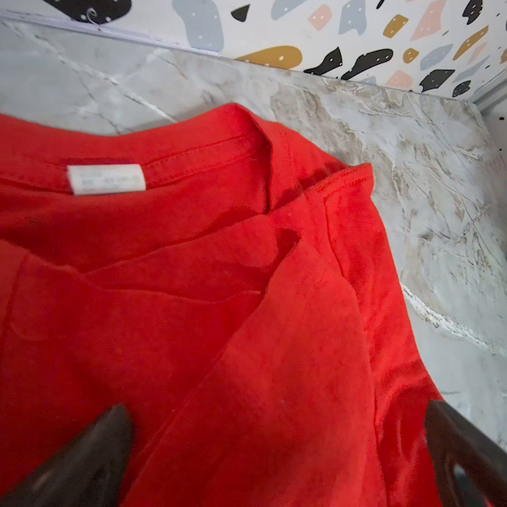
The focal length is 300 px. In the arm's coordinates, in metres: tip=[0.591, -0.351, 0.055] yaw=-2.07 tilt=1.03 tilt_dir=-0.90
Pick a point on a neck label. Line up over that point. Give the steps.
Neck label: at (105, 180)
Spot straight below the gripper: (248, 422)
Offset right in the image ≈ -0.061 m
Offset up in the image ≈ 0.083 m
Image right, in the arm's axes = (cos(yaw), sin(yaw)) = (cos(-2.07), sin(-2.07)) = (-0.479, -0.878)
Image up, in the arm's axes = (-sin(yaw), cos(yaw)) = (0.878, -0.479)
Move = offset right × image right + offset up × image up = -0.061 × (-0.479, -0.878) + 0.083 × (0.878, -0.479) = (0.102, 0.014) m
Target = tip + move = (0.591, -0.351) + (0.102, 0.014) = (0.693, -0.337) m
Length of the move = √(0.102² + 0.014²) = 0.103 m
Lined up before the move (within 0.02 m)? 0.103 ≥ 0.02, so no
